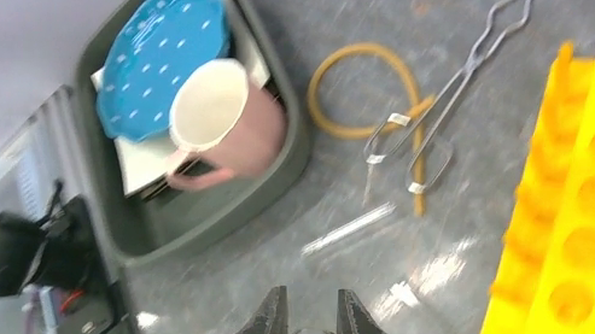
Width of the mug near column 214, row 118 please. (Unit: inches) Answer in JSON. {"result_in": 4}
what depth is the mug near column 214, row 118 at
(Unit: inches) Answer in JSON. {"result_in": 17}
